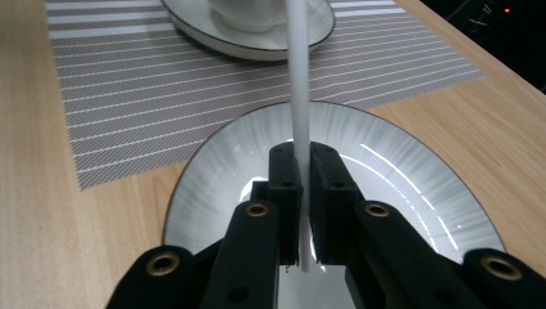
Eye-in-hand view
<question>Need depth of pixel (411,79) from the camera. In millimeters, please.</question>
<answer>313</answer>
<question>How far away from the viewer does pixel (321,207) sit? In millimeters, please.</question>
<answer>78</answer>
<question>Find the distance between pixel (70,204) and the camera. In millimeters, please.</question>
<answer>159</answer>
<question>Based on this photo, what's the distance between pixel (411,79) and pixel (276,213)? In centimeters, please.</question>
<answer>30.7</answer>
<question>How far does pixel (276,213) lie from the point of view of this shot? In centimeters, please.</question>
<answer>6.8</answer>
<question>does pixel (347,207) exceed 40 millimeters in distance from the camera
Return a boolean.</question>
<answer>True</answer>
